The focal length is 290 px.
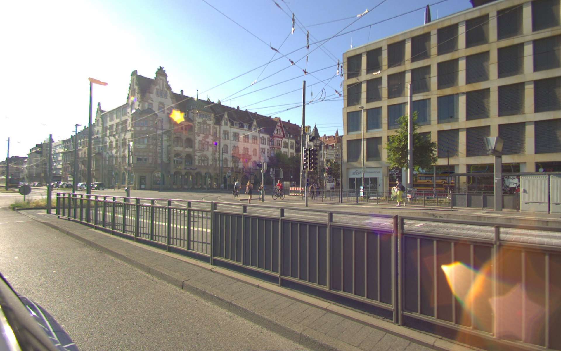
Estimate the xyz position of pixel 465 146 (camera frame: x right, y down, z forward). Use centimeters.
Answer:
(1974, -287, 3036)

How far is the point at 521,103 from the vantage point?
27.7 meters

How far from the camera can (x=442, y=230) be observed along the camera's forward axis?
959cm

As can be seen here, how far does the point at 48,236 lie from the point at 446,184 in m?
34.2

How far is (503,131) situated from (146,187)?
191ft

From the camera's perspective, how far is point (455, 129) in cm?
3116

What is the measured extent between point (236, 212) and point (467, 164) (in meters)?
26.7

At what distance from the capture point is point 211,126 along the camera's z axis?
69159 millimetres

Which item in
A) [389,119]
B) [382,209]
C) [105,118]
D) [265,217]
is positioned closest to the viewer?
[265,217]

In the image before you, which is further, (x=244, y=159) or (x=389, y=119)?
(x=244, y=159)

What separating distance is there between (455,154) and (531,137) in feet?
20.3

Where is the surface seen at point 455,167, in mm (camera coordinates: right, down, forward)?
(22322, -859, 36232)

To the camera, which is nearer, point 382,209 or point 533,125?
point 382,209

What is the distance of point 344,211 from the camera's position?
15577mm

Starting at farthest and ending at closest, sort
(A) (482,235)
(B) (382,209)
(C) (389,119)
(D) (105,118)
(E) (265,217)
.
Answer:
(D) (105,118)
(C) (389,119)
(B) (382,209)
(E) (265,217)
(A) (482,235)

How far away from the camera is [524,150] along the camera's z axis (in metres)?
27.4

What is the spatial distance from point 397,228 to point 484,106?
1071 inches

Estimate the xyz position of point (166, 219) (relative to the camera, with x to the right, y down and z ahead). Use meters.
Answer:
(-4.36, 1.75, 11.61)

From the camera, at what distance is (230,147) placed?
75807 mm

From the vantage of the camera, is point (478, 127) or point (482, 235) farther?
point (478, 127)

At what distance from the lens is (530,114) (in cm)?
2701

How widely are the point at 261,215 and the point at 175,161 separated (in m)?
55.0

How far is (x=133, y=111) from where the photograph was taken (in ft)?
203
